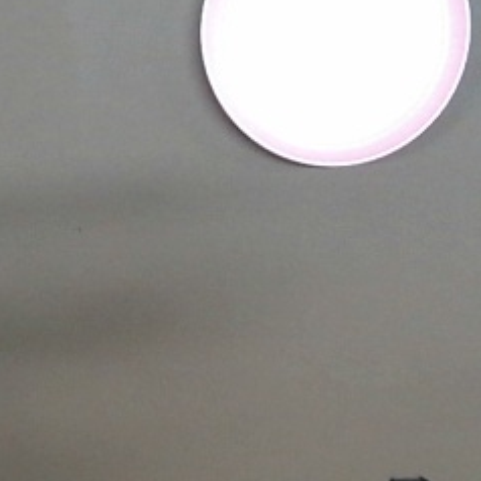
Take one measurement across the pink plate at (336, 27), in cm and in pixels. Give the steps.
Actual size: about 20.0 cm
Opposite edges: (199, 29), (469, 29)
Size in the image = 469 - 199 = 270 px
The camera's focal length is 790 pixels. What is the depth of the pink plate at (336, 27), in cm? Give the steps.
Distance = focal length * actual size / size in the image = 790 * 20.0 / 270 = 58.5 cm
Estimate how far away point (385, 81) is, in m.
0.593
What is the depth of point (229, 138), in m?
0.611
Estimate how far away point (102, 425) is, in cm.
65.6
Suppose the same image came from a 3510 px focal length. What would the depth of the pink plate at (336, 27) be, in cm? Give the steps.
Distance = focal length * actual size / size in the image = 3510 * 20.0 / 270 = 260.0 cm
